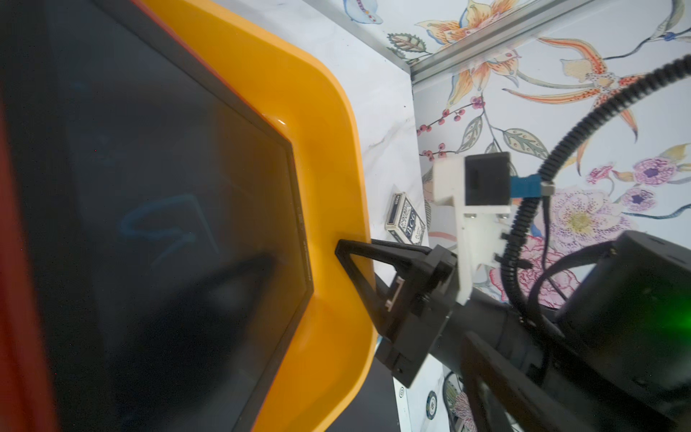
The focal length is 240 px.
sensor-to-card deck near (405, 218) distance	37.8cm
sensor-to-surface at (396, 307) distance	17.1cm
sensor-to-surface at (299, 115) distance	21.7cm
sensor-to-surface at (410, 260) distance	17.5cm
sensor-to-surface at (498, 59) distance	45.4cm
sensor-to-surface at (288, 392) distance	18.3cm
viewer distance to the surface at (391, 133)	40.1cm
